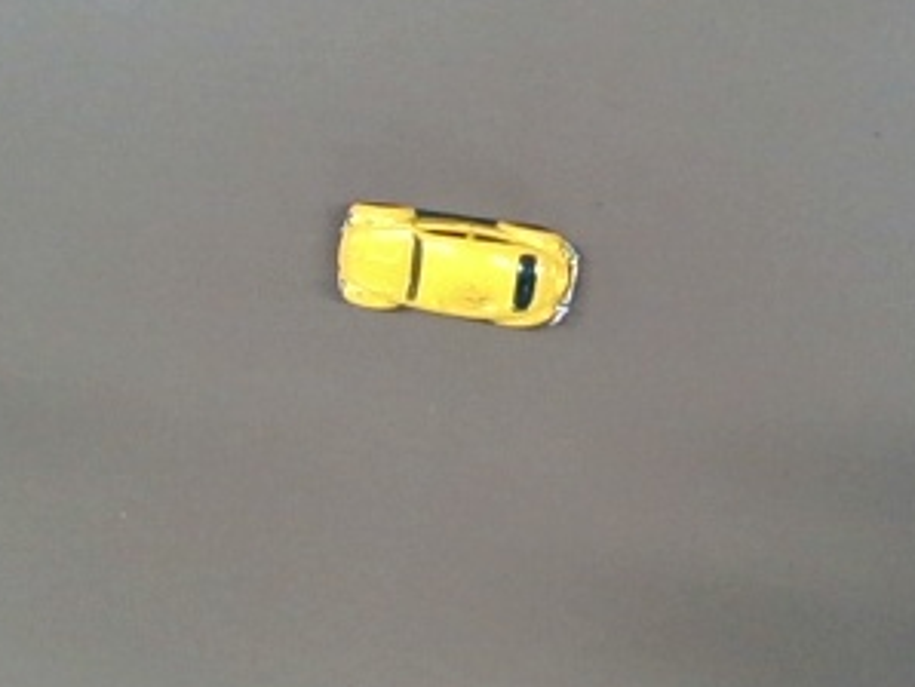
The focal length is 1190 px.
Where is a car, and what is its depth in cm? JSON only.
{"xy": [462, 265], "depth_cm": 52.5}
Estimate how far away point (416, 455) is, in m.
0.581
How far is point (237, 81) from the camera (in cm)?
55.1
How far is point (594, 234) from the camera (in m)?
0.554
